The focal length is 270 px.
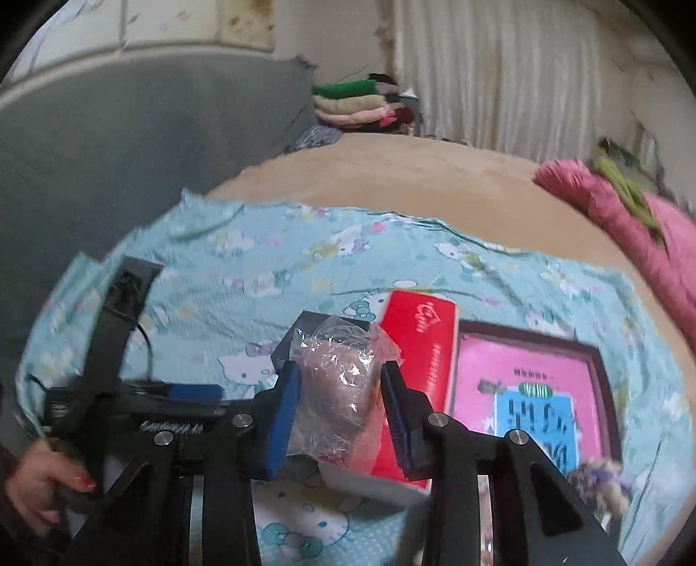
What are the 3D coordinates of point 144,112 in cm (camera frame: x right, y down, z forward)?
(-57.5, -50.1, 49.5)

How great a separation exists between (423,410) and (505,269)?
42.8cm

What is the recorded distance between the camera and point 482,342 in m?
0.287

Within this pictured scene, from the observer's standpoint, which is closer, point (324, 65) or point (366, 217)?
point (366, 217)

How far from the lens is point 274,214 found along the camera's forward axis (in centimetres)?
59.3

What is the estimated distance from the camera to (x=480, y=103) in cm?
194.4

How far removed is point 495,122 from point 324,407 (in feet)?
9.520

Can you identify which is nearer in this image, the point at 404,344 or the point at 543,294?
the point at 404,344

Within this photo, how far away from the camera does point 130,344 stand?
0.296 metres

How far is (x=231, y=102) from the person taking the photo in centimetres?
83.9

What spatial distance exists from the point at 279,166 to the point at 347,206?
50.3 centimetres

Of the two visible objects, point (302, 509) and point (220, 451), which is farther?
point (302, 509)

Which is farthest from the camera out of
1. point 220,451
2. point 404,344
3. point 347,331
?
point 404,344

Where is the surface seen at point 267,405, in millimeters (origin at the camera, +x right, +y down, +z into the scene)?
(-28, 42, 84)

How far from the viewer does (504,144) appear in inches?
83.65

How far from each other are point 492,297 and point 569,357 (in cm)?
15.4

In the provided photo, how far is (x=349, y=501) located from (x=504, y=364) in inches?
8.66

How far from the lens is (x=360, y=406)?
113 millimetres

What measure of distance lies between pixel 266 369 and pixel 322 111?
5.949 feet

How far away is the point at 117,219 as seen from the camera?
0.487 metres

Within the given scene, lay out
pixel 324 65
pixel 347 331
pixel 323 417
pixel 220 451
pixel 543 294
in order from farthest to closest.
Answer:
pixel 324 65 > pixel 543 294 > pixel 347 331 > pixel 323 417 > pixel 220 451

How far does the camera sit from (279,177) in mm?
819

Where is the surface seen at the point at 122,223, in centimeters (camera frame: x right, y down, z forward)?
(-57.5, -16.3, 50.7)
